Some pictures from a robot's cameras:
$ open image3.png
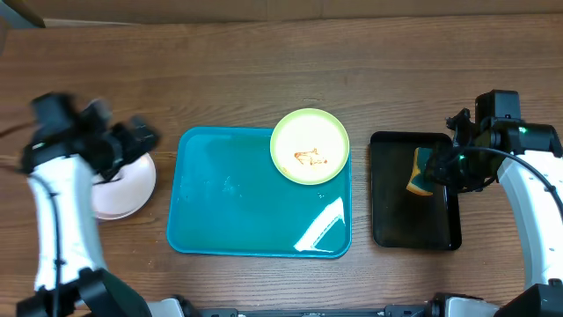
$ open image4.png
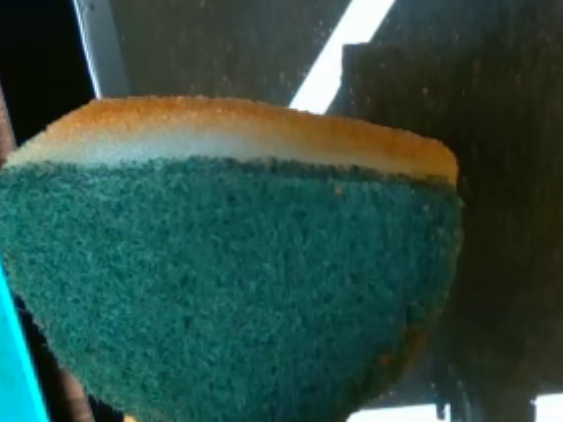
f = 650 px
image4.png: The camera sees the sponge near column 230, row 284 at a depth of 8 cm.
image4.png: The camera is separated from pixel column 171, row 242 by 8 cm.
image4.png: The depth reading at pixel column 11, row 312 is 25 cm.
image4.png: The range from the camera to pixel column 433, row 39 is 20 cm.
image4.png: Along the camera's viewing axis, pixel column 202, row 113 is 9 cm out.
